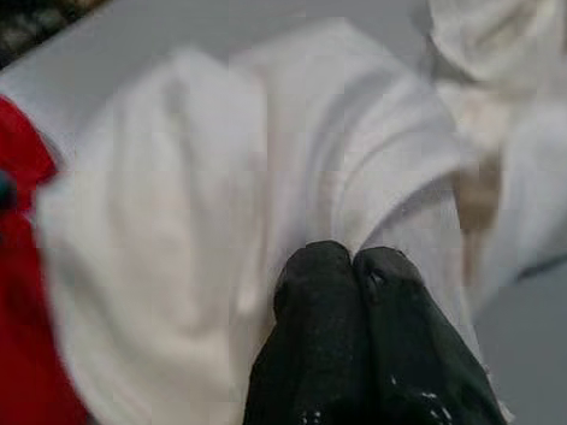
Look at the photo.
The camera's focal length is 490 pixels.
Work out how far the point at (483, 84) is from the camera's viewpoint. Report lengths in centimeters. 23.5 cm
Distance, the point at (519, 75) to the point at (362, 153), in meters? 0.152 m
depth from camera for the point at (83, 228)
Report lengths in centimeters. 14.1 cm
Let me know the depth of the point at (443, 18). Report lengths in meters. 0.274 m
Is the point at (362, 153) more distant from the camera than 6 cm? Yep
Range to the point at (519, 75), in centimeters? 22.9 cm
